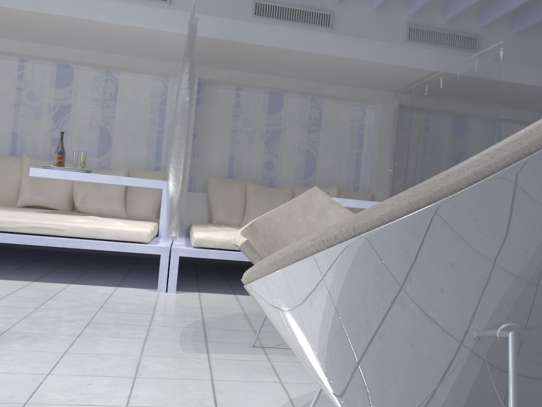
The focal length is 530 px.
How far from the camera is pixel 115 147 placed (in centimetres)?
552

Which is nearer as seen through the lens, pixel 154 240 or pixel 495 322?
pixel 495 322

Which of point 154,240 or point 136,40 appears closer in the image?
point 154,240

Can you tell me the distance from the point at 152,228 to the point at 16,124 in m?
2.66

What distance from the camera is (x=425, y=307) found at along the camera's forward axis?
0.75 meters

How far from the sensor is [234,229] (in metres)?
4.13

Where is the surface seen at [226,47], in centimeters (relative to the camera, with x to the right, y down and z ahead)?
(-39, -139, 471)

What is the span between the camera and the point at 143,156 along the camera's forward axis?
557cm

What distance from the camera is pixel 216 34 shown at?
448cm

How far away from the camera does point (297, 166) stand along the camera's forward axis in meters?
5.83

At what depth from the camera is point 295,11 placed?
4.58 m

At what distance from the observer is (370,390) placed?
87cm

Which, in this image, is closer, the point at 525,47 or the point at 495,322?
the point at 495,322

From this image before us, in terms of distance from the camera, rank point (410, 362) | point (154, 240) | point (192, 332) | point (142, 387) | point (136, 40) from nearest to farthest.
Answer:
1. point (410, 362)
2. point (142, 387)
3. point (192, 332)
4. point (154, 240)
5. point (136, 40)

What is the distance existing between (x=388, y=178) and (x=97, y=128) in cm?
315

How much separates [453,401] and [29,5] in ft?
14.8

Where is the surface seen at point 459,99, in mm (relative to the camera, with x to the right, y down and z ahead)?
(1550, -854, 4328)

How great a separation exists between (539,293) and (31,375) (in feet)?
5.19

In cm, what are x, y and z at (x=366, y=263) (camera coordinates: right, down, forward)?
(14, 9, 75)

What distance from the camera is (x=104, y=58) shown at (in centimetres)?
530

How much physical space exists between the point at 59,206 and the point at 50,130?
872mm

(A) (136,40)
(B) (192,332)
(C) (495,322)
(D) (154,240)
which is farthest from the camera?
(A) (136,40)

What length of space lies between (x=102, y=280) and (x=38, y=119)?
250 centimetres
